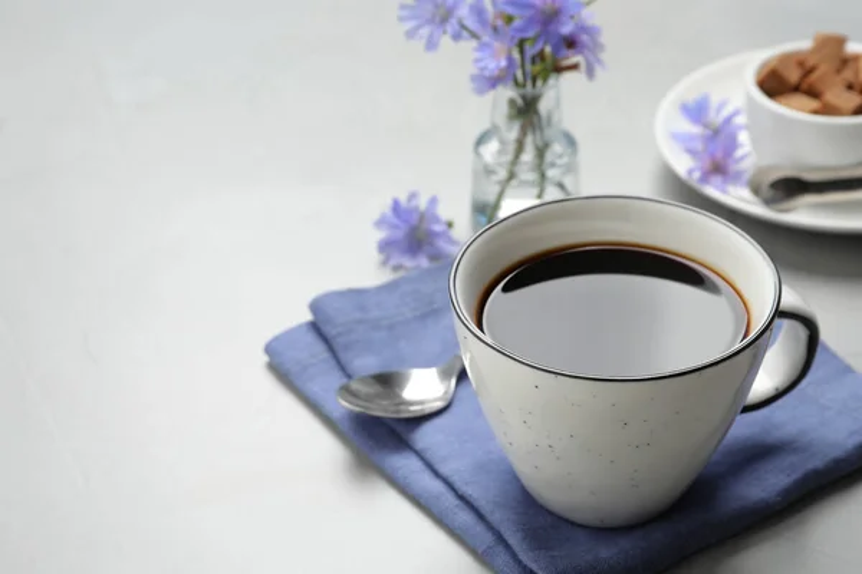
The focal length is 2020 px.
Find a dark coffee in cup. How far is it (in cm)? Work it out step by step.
Location: (614, 312)
Edge pixels: (479, 306), (746, 314)
Size in pixels = sqrt((746 - 479)**2 + (314 - 306)**2) = 267 px
Actual size ~ 8.0 cm
Distance = focal length * actual size / size in pixels = 2020 * 8.0 / 267 = 60.5 cm
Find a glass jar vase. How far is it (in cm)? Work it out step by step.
Location: (522, 154)
Edge pixels: (477, 230), (552, 78)
Size in pixels = sqrt((552 - 477)**2 + (230 - 78)**2) = 169 px
Actual size ~ 6.2 cm
Distance = focal length * actual size / size in pixels = 2020 * 6.2 / 169 = 74.1 cm
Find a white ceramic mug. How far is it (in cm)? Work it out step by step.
Location: (625, 415)
Edge pixels: (496, 435), (780, 280)
Size in pixels = sqrt((780 - 496)**2 + (435 - 280)**2) = 324 px
Actual size ~ 9.3 cm
Distance = focal length * actual size / size in pixels = 2020 * 9.3 / 324 = 58.0 cm
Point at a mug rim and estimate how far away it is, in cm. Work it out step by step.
Location: (604, 376)
Edge pixels: (448, 293), (779, 302)
Size in pixels = sqrt((779 - 448)**2 + (302 - 293)**2) = 331 px
Actual size ~ 9.5 cm
Distance = focal length * actual size / size in pixels = 2020 * 9.5 / 331 = 58.0 cm
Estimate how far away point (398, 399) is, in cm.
64.4
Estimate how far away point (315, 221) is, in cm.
76.5
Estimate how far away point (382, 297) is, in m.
0.697
